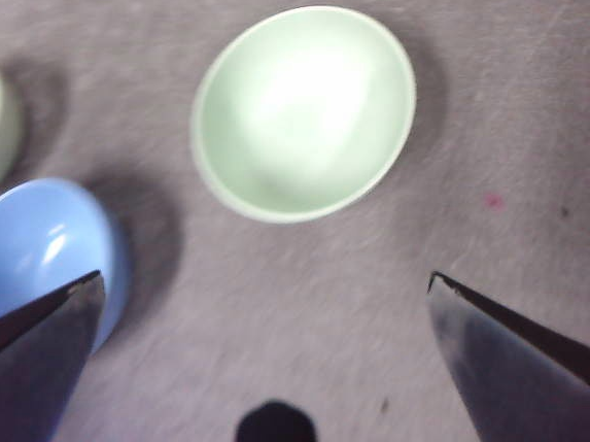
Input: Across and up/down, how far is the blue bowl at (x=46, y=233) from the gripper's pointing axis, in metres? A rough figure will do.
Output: 0.17 m left, 0.09 m down
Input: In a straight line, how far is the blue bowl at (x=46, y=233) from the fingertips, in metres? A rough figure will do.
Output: 0.29 m
